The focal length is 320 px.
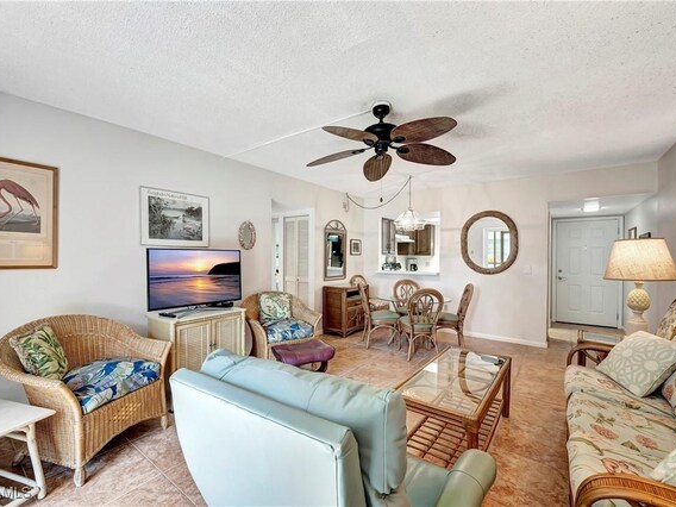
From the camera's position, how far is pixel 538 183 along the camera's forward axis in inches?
183

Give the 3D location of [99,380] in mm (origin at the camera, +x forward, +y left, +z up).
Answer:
(2026, 1564, -829)

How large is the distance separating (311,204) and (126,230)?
9.01 ft

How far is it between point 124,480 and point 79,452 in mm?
304

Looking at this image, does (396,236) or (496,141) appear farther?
(396,236)

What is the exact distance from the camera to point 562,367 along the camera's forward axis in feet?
12.5

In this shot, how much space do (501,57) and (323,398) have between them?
2110 millimetres

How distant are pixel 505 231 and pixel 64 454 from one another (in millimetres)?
5529

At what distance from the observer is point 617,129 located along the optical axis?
9.75 ft

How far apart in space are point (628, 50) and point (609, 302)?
552 centimetres

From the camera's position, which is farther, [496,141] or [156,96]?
[496,141]

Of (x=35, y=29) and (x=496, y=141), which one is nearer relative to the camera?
(x=35, y=29)

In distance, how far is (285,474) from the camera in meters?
0.89

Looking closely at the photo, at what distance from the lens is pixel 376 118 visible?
2694mm

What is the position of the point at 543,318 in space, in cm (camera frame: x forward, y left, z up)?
(463, -294, -93)

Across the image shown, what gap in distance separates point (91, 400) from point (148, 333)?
113 centimetres

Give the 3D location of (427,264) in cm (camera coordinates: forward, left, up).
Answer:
(662, -185, -23)

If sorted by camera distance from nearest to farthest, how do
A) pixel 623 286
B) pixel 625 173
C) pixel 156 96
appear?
pixel 156 96 → pixel 625 173 → pixel 623 286

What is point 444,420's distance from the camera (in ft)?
6.12

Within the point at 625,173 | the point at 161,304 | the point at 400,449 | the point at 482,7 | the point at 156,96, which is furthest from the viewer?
the point at 625,173

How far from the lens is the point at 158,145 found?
3155 mm

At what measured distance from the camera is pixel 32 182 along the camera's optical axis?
236 centimetres

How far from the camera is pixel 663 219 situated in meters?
3.66
